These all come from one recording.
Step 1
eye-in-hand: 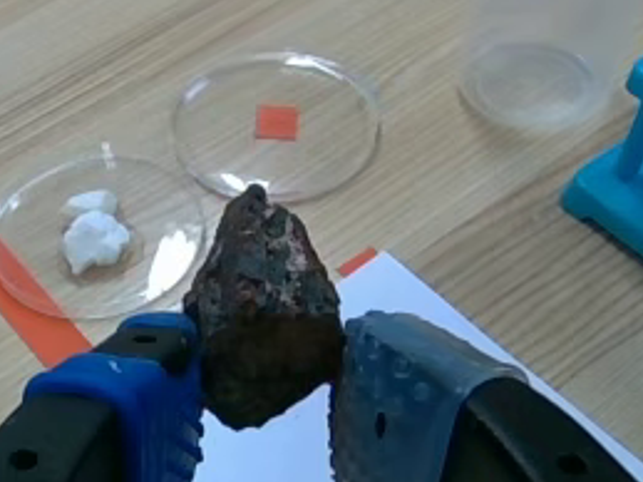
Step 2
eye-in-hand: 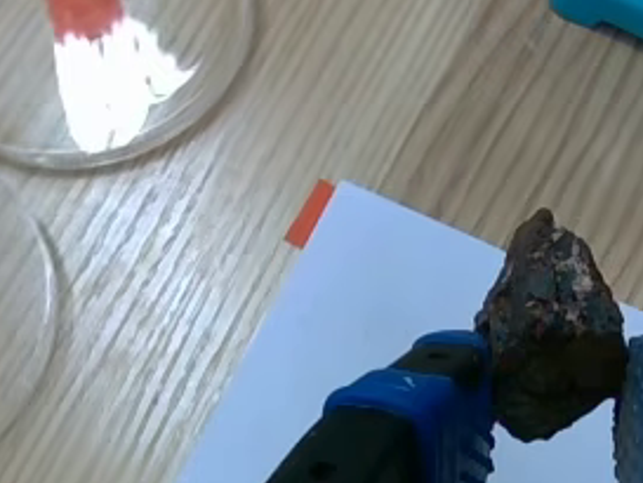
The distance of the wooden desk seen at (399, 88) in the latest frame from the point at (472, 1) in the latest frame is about 34 mm.
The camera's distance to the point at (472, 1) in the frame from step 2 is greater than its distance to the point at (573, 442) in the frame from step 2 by 54 mm.
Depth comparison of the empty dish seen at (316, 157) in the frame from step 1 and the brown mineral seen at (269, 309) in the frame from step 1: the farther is the empty dish.
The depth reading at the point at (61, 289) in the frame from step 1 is 384 mm.
